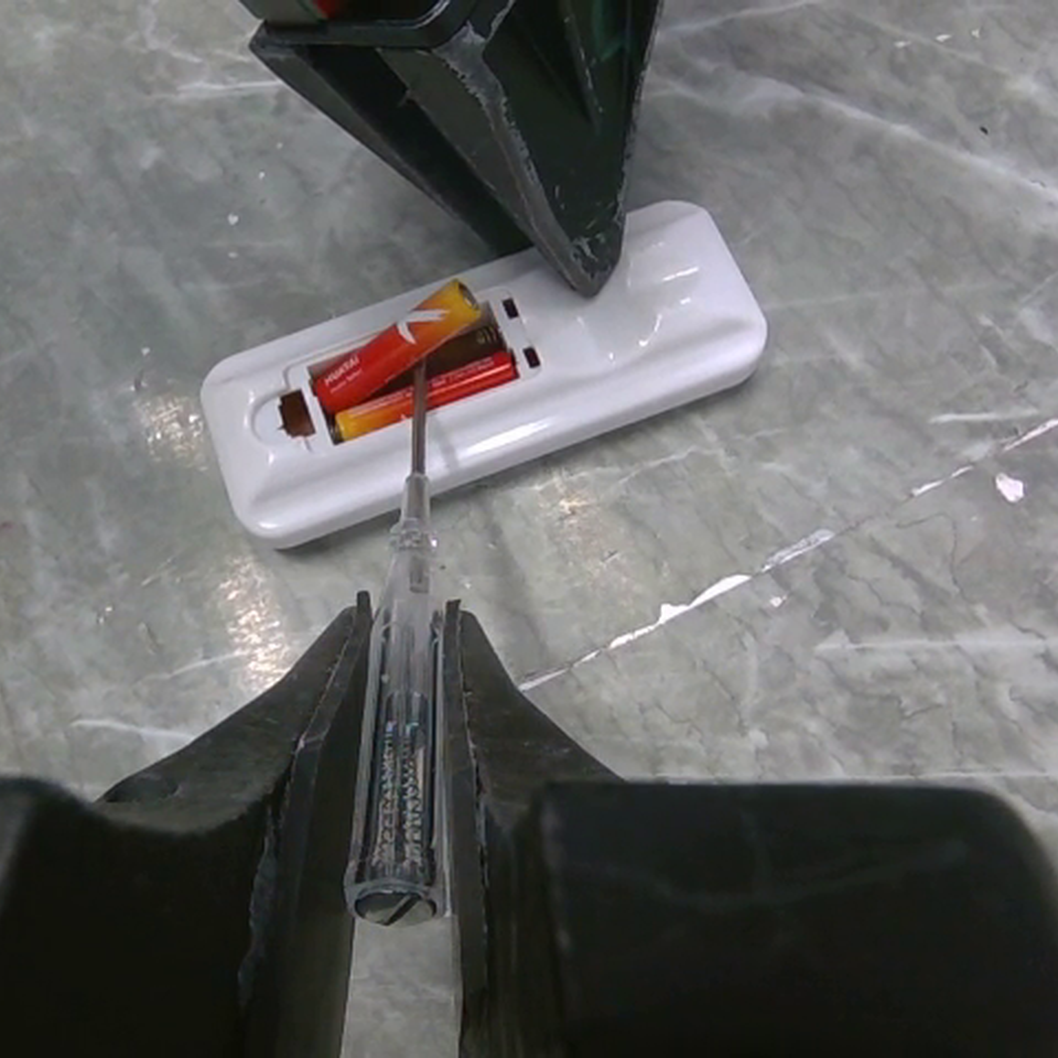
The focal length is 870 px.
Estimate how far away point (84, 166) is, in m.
0.25
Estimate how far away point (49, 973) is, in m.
0.04
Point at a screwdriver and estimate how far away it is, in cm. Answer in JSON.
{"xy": [391, 880], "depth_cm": 10.4}
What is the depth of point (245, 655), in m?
0.21
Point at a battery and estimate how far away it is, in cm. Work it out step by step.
Position in the image: (362, 373)
Edges: (321, 401), (473, 296)
Apparent size = √((473 − 321)² + (401 − 296)²) = 185 px
Actual size ≈ 4.2 cm
Depth = focal length × actual size ÷ apparent size = 870 × 4.2 ÷ 185 = 19.8 cm
